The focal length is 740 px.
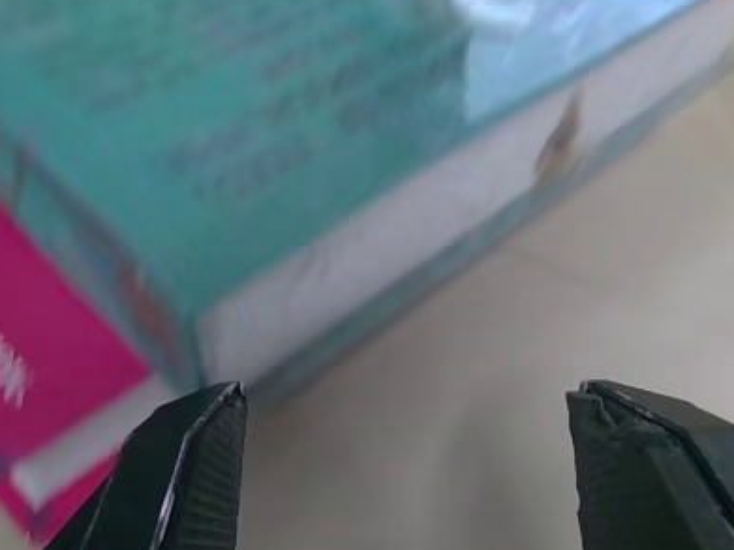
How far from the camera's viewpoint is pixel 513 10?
0.147 metres

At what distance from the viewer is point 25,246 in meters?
0.137

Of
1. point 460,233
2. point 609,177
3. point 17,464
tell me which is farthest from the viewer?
point 609,177

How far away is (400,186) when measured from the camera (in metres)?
0.115

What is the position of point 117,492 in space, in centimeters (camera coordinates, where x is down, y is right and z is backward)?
(2.1, -2.4, -6.8)

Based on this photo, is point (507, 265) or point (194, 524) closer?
point (194, 524)

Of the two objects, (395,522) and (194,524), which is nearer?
(194,524)

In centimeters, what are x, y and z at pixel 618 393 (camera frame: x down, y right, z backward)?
(1.4, 3.1, -9.0)

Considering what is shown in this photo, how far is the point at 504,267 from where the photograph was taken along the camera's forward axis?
170 mm

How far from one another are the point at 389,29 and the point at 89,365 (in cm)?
8.1

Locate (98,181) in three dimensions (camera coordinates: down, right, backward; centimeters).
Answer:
(-1.4, -4.0, -10.9)

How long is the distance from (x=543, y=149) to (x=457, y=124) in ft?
0.119

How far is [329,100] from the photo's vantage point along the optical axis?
125 millimetres

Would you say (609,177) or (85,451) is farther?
(609,177)

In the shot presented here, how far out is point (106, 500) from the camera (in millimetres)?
67

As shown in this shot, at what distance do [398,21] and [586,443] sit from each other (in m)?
0.086

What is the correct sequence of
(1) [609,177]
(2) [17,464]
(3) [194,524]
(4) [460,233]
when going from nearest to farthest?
1. (3) [194,524]
2. (2) [17,464]
3. (4) [460,233]
4. (1) [609,177]

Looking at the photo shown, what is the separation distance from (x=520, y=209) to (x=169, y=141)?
0.260 ft

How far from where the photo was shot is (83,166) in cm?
11.1

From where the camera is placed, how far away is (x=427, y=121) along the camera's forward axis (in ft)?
0.405

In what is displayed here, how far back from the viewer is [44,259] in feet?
0.443
